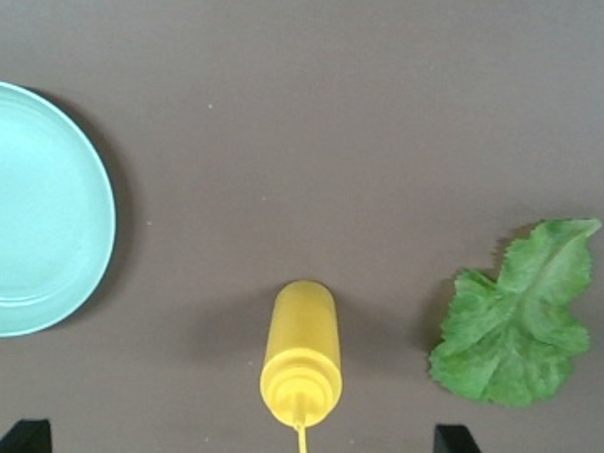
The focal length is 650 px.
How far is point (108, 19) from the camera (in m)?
0.47
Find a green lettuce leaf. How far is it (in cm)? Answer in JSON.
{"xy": [512, 334], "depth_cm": 49.8}
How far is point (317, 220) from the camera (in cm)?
49.7
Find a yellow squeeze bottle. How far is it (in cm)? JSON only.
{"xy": [304, 374], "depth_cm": 33.2}
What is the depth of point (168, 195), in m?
0.50
